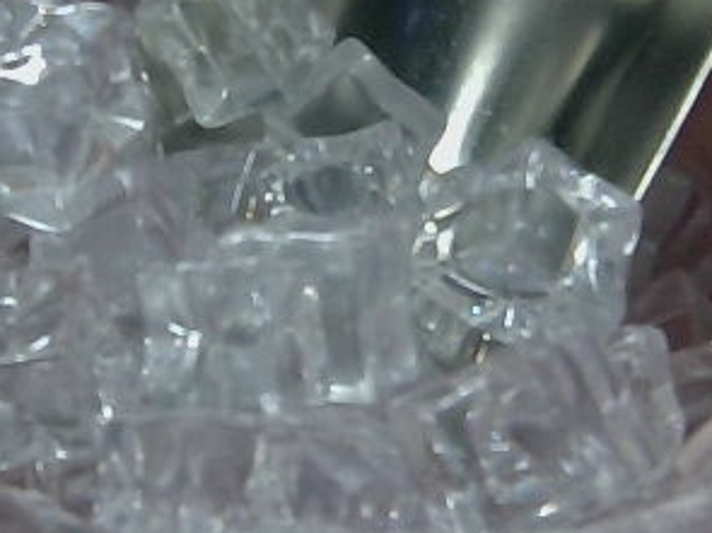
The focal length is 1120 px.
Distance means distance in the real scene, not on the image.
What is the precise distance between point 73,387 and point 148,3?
71mm

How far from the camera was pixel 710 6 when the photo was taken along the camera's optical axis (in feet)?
0.650

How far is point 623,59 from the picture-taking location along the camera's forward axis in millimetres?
201

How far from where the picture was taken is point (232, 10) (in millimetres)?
191

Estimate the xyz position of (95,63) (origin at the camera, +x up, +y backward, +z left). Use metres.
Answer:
(0.033, -0.180, 0.043)

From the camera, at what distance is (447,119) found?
7.89 inches

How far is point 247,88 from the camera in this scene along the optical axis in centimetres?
19.0

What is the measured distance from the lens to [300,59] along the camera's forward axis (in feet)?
0.634

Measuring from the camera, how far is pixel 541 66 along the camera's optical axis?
202 millimetres

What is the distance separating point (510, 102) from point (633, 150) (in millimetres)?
22

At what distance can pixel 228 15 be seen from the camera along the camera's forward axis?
7.51 inches

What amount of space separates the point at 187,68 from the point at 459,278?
58 mm

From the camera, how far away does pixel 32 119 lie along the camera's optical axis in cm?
17.3

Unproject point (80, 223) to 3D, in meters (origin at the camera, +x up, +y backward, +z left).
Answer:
(0.007, -0.174, 0.043)

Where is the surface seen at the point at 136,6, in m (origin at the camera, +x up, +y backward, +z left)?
(0.047, -0.198, 0.039)

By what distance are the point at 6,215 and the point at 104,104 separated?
2.5 centimetres
